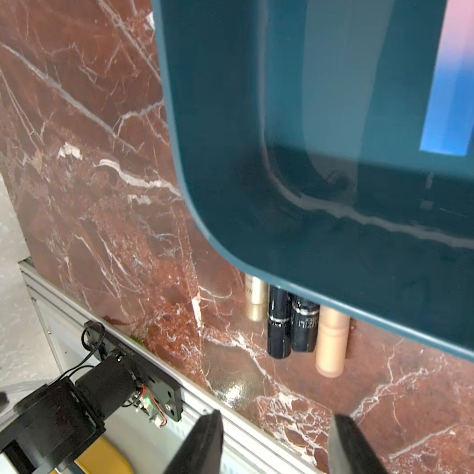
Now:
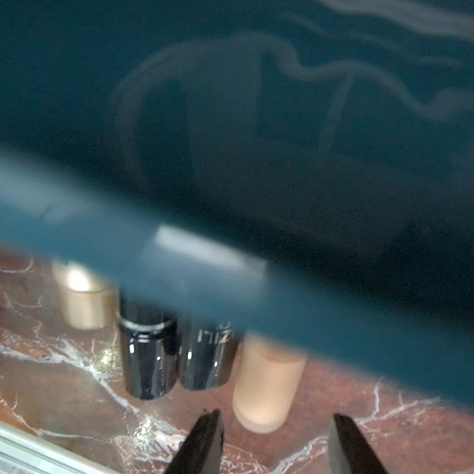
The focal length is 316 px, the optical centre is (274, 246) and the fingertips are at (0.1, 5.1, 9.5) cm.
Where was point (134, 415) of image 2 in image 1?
[268, 381]
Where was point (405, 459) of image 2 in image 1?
[416, 415]
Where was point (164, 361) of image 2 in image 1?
[285, 341]
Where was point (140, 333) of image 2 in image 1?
[276, 322]
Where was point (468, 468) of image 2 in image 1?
[452, 424]
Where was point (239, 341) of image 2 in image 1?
[317, 330]
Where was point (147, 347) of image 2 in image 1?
[278, 330]
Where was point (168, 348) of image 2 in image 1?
[287, 332]
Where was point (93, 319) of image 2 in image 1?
[256, 316]
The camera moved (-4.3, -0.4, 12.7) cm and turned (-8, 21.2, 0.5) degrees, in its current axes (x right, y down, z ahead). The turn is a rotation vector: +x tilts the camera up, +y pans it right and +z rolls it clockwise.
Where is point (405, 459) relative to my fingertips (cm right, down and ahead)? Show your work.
In image 1: (416, 415)
Lens distortion: small
Corrected for the turn = (416, 415) rotated by (8, -21.2, -0.5) degrees = (287, 350)
Disparity in x = 287 - 405 = -118 px
Pixels from centre = 287 - 274 = 13 px
Depth = (focal length * move right - pixels from centre * move ahead) / disparity = (316 * (-4.3) - 13 * 12.7) / (-118) = (-1358.8 - 165.1) / (-118) = -1523.9 / (-118) = 12.9 cm
Right of the camera: about 5.4 cm
Down from the camera: about 8.1 cm
Offset = (right, down, depth) - fingertips = (5.4, 8.1, 12.9) - (0.1, 5.1, 9.5) = (5.3, 3.0, 3.4) cm
Is that point where the fingertips would close? no
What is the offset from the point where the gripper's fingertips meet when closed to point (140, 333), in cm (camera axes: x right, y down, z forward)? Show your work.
In image 1: (276, 322)
Lens distortion: small, but non-square pixels can throw off triangulation
Estimated depth: about 9.7 cm
Right of the camera: about -4.1 cm
Down from the camera: about 2.5 cm
Offset = (right, down, depth) - fingertips = (-4.1, 2.5, 9.7) - (0.1, 5.1, 9.5) = (-4.2, -2.6, 0.2) cm
Is that point where the fingertips would close? no
